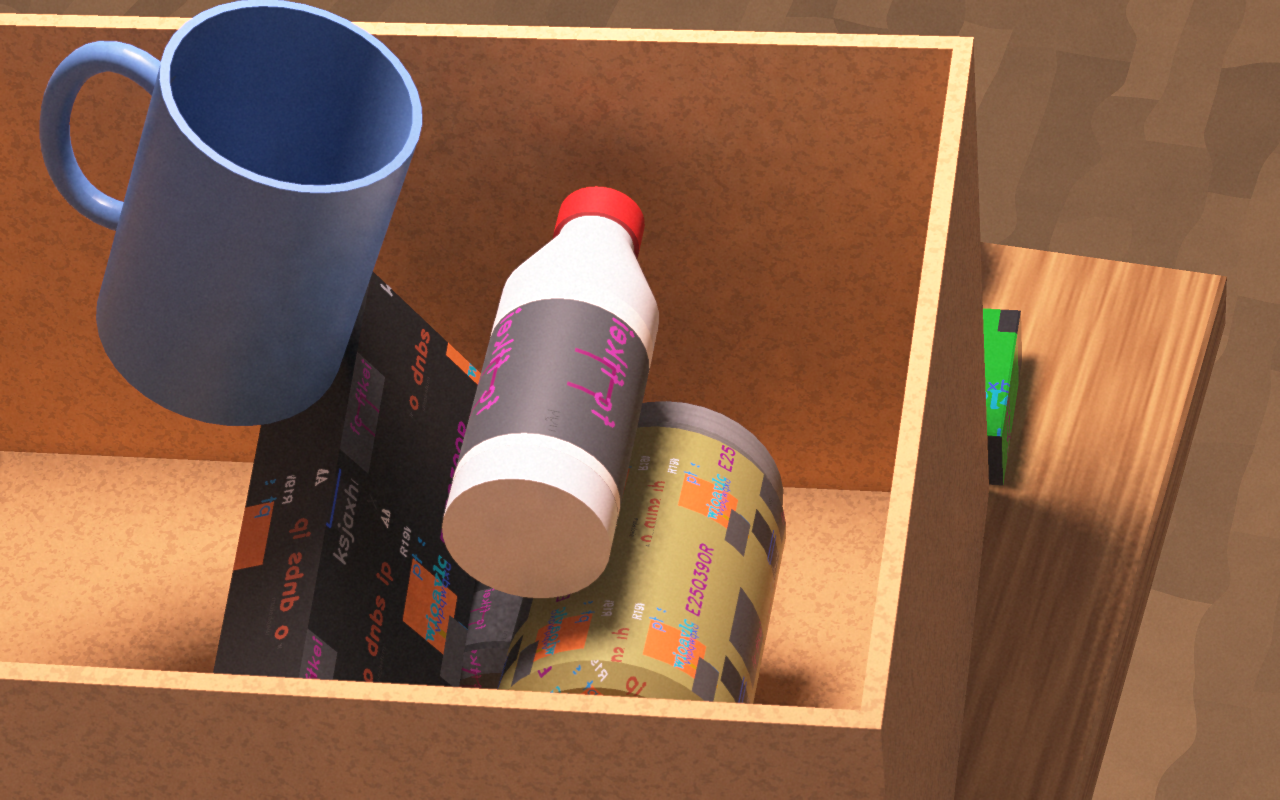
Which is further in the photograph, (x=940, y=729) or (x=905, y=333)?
(x=905, y=333)

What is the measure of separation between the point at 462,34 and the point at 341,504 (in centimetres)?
16.8

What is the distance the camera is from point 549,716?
1.013 m

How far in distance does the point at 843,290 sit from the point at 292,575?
0.776ft

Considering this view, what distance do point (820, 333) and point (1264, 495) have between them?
105.8 cm

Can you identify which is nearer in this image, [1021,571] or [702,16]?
[1021,571]

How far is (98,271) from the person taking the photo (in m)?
1.336

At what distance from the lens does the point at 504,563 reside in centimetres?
114.0

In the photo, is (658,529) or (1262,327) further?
(1262,327)

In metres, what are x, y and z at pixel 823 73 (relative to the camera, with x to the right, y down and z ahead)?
(0.062, -0.110, 1.215)

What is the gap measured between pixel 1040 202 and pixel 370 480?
1371mm

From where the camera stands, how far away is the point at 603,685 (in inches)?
44.34

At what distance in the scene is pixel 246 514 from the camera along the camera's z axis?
1.203m

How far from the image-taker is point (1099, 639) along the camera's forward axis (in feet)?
4.263

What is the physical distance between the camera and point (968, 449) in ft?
4.111

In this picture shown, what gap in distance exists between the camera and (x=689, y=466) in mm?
1203

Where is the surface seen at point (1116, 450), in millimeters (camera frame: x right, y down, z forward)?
(181, 19, 1365)

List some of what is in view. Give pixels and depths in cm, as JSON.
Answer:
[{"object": "bottle", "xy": [557, 407], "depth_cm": 113.6}]
